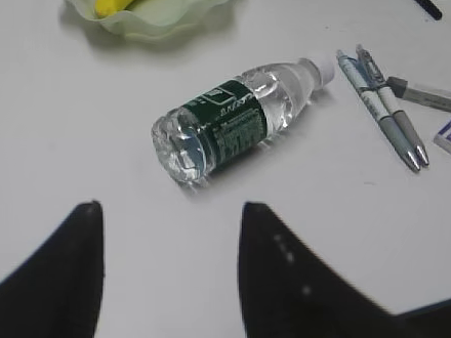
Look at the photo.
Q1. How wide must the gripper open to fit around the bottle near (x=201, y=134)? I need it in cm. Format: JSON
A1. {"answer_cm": 5.4}

